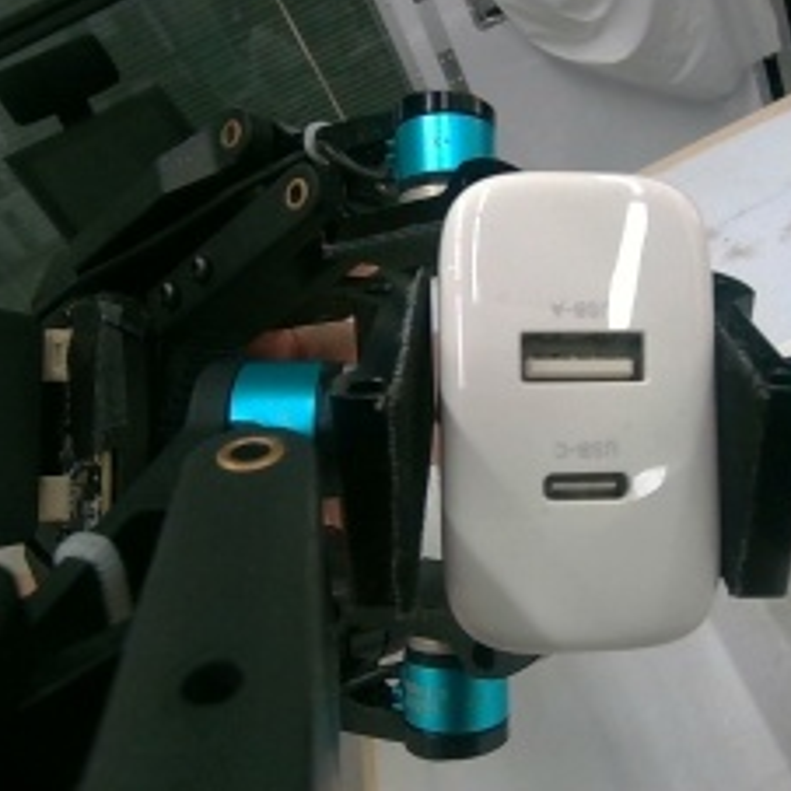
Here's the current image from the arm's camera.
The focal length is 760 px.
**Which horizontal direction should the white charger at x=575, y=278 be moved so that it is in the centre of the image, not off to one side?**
Left

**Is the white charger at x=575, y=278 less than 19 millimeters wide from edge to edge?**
No

